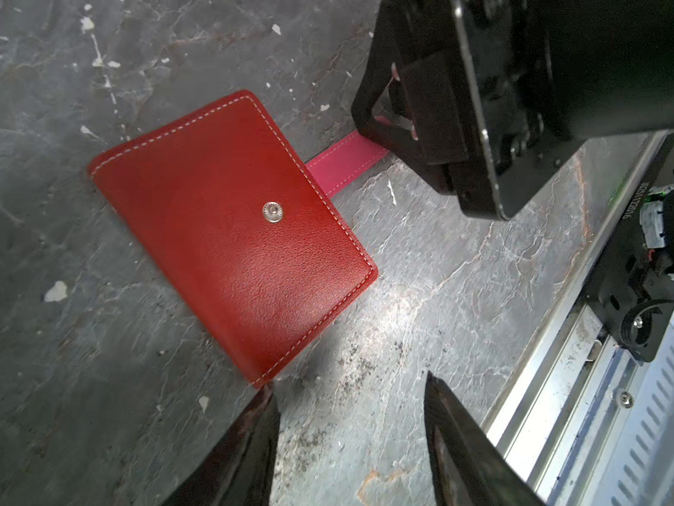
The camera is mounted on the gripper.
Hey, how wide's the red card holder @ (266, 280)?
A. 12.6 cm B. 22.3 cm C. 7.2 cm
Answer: C.
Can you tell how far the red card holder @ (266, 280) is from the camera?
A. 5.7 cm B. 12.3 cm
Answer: B.
